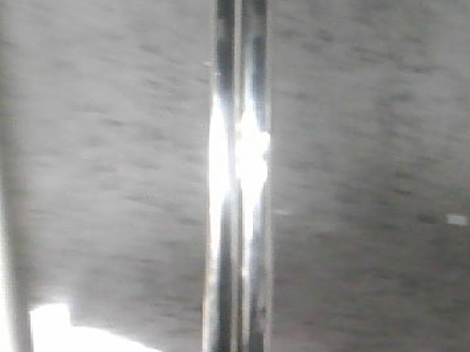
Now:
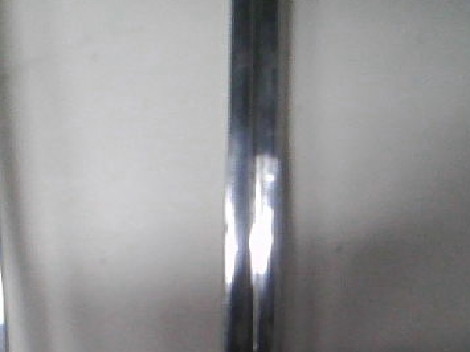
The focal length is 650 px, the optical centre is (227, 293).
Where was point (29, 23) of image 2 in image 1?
out of view
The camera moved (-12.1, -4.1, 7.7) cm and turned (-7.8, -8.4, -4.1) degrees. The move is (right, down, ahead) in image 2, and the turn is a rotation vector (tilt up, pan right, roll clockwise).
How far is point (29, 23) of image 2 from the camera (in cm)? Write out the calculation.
In image 1: out of view, so can't triangulate
Estimated depth ≈ 12.0 cm
